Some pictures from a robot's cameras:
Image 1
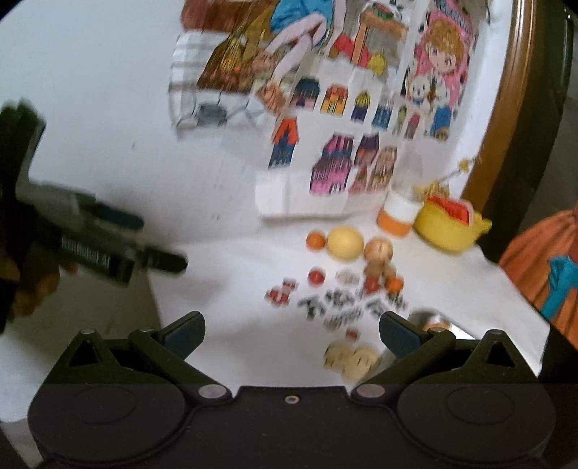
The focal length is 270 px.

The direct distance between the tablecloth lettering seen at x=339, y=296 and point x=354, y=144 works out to 25.3 cm.
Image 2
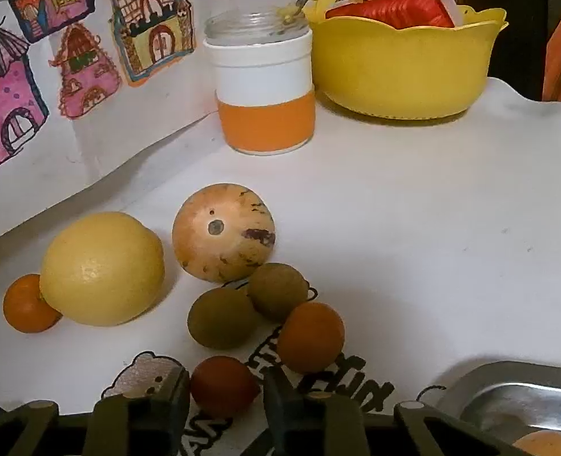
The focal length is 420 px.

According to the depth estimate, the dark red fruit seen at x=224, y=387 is 15.0 cm from the camera.
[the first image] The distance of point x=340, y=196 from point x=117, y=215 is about 37.6 cm.
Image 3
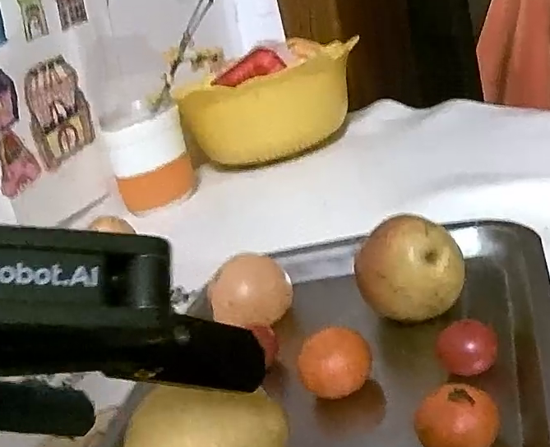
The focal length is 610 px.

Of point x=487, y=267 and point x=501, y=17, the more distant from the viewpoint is point x=501, y=17.
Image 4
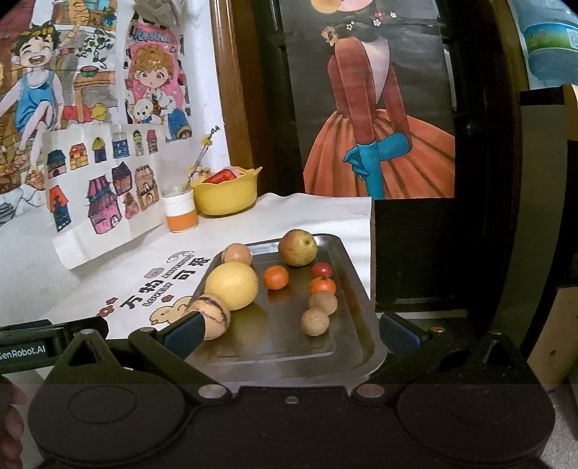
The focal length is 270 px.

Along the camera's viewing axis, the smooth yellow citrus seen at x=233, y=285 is 29.1 cm out.
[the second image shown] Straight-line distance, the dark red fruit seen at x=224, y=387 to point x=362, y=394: 5.7 cm.
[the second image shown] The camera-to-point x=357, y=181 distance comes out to 30.0 cm.
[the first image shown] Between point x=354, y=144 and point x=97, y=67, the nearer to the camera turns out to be point x=97, y=67.
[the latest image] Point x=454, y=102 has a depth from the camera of 76.4 cm.
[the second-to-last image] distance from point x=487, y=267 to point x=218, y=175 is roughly 41.0 cm
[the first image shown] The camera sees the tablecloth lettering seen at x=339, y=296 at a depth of 38.3 cm.
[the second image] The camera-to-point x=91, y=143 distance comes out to 25.2 cm.
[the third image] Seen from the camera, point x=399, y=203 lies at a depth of 46.5 cm.
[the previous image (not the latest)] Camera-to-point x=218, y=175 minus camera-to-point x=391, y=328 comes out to 38.4 cm.
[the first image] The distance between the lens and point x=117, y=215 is 23.9 cm.
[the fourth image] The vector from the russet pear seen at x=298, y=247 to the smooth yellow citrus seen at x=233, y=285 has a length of 11.2 cm.
